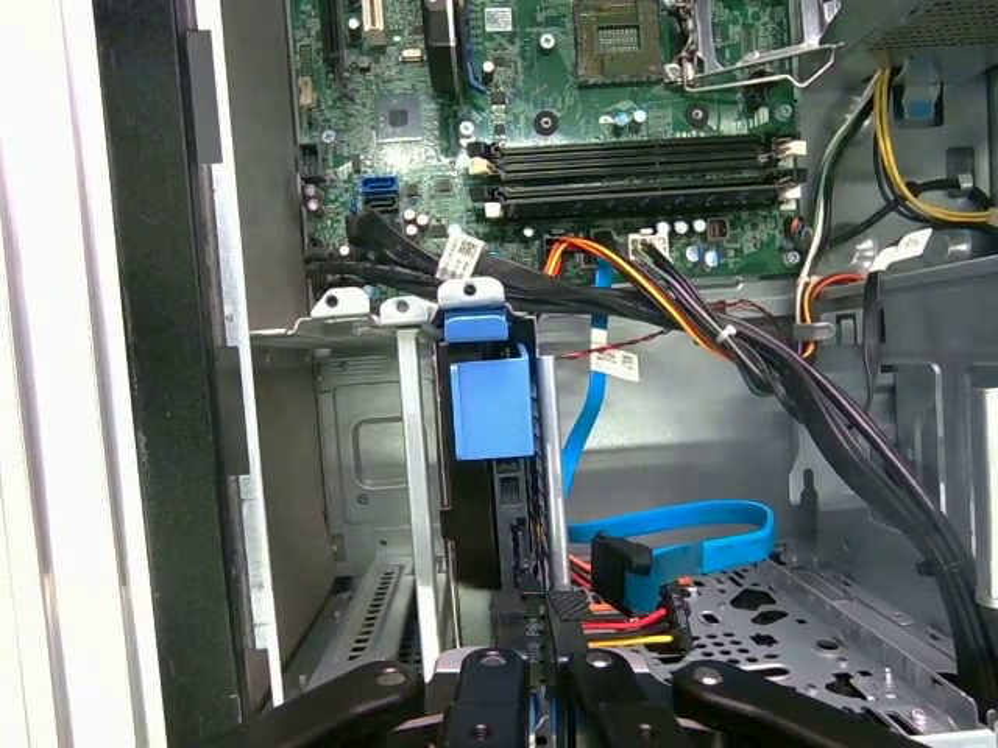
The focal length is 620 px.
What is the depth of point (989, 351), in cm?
20.1
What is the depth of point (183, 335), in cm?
14.4
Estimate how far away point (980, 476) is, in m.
0.168
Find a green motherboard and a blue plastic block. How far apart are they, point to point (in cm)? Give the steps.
Green motherboard: at (563, 70), depth ~ 30.0 cm
Blue plastic block: at (490, 390), depth ~ 16.4 cm
Gap across the image ~ 15.8 cm
Depth gap = 30.0 - 16.4 = 13.6 cm
Total distance = sqrt(gap across the image**2 + depth gap**2) = sqrt(15.8**2 + 13.6**2) = 20.8 cm
